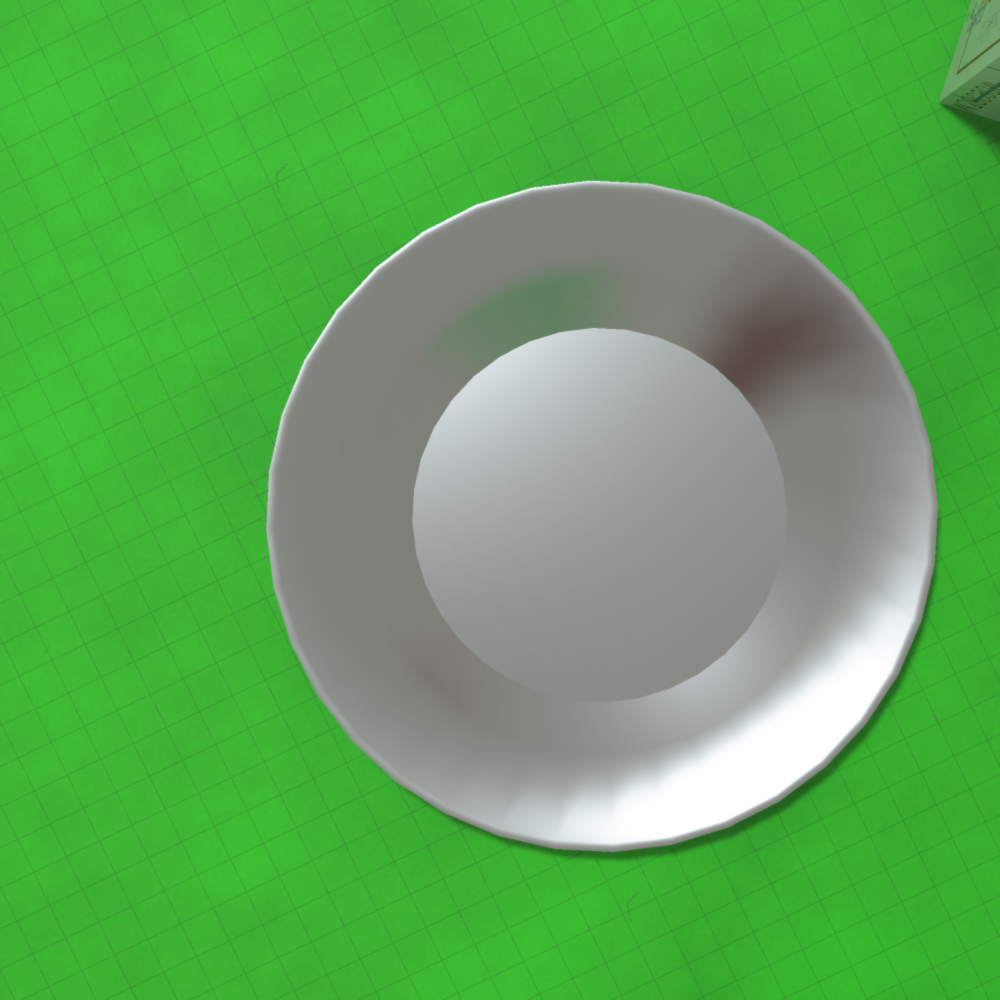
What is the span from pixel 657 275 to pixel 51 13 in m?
0.21

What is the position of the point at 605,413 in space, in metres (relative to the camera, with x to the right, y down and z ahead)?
(0.034, -0.028, 0.743)

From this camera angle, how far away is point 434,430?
2.439ft

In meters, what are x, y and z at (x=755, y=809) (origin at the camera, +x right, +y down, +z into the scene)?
(0.081, 0.098, 0.729)

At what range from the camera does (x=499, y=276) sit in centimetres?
73.3

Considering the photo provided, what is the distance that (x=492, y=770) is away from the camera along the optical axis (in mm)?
735

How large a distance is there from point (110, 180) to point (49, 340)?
5.5 centimetres

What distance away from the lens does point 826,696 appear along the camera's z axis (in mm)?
733

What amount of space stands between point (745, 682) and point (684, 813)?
0.05m

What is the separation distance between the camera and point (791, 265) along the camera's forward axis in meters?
0.72

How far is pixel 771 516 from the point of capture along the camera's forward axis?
0.74m

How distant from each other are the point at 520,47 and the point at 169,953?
316 millimetres

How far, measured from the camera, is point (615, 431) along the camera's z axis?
2.439ft

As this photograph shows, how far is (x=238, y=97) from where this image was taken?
29.30 inches
